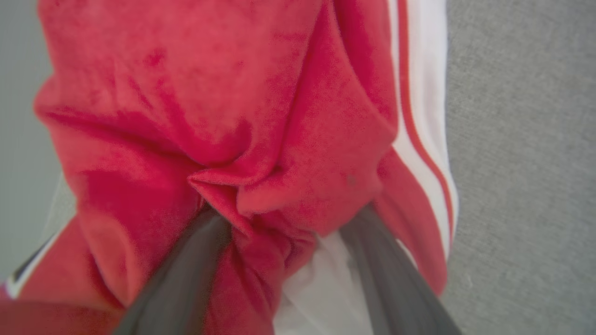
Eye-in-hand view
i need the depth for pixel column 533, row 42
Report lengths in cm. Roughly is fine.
10 cm
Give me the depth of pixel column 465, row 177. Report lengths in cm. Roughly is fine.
11 cm
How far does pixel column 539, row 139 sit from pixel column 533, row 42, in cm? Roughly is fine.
5 cm
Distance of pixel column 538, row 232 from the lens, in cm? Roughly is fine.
10 cm
